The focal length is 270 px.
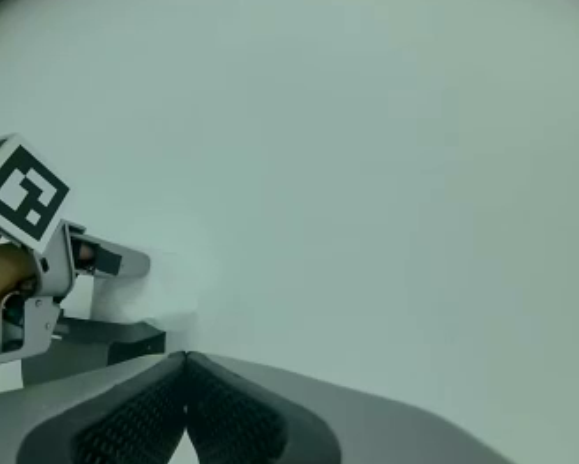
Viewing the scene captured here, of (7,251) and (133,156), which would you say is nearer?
(7,251)

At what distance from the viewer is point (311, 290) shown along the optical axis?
0.325 m

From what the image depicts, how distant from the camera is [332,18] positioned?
1.559 ft

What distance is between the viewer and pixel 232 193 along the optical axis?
0.351 metres

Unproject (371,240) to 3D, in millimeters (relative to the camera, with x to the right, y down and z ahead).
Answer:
(103, 11, 349)

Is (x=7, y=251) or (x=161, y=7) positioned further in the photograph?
(x=161, y=7)

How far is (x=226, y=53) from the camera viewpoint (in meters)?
0.428

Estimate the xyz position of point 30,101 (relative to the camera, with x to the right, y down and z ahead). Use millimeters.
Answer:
(-567, -319, 381)

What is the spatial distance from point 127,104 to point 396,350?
1.812 ft

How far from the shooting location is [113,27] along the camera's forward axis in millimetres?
454

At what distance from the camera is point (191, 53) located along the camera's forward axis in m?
0.426

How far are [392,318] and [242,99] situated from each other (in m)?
0.373

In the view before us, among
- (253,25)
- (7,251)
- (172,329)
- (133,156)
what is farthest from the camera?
(253,25)

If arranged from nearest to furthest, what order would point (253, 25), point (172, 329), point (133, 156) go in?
point (172, 329)
point (133, 156)
point (253, 25)

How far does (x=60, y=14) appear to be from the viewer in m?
0.486

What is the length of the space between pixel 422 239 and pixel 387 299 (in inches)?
3.60

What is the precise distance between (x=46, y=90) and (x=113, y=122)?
0.270 m

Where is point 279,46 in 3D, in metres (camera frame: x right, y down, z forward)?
(0.003, -0.334, 0.439)

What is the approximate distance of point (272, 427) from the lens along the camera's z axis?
66mm

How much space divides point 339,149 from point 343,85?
0.125 meters

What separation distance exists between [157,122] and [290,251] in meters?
0.293

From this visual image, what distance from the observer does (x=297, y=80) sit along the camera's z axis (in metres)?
0.416
